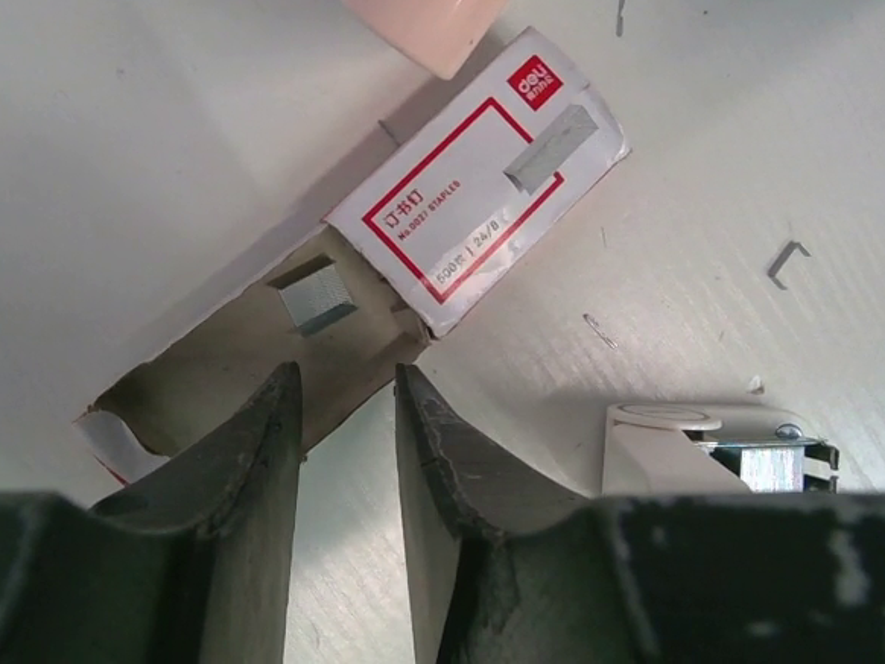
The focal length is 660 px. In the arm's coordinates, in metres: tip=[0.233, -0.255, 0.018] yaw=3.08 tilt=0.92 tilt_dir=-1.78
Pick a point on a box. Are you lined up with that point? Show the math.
Box: at (478, 184)
Spot straight below the gripper: (343, 378)
Error right in the image ≈ 0.029 m
Error up in the image ≈ 0.045 m
Image right, in the arm's axes = (cos(yaw), sin(yaw)) = (cos(3.08), sin(3.08)) = (-0.998, 0.062)
Image up, in the arm's axes = (-sin(yaw), cos(yaw)) = (-0.062, -0.998)
Move = error right × image right + error up × image up = 0.029 × (-0.998, 0.062) + 0.045 × (-0.062, -0.998) = (-0.032, -0.043) m
Target = tip + move = (0.233, -0.255) + (-0.032, -0.043) = (0.201, -0.298) m
Distance to move = √((-0.032)² + (-0.043)²) = 0.054 m
Lined up (within 0.02 m)? 0.054 ≥ 0.02, so no
